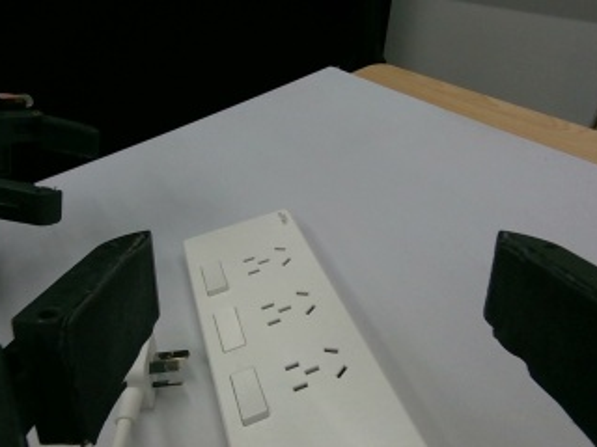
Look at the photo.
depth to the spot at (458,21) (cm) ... 141
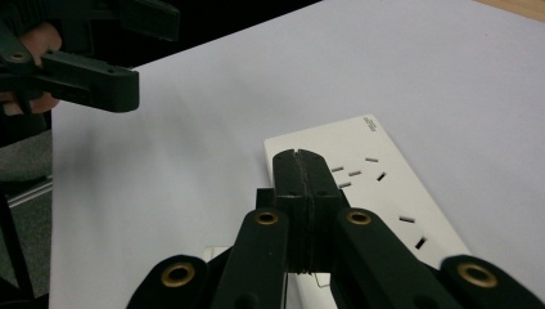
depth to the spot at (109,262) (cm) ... 18
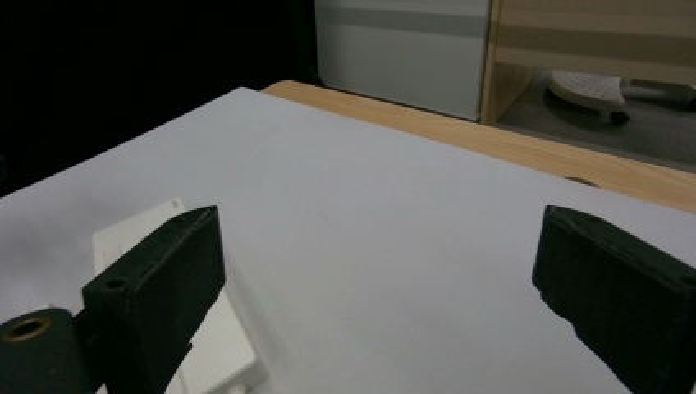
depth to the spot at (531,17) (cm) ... 118
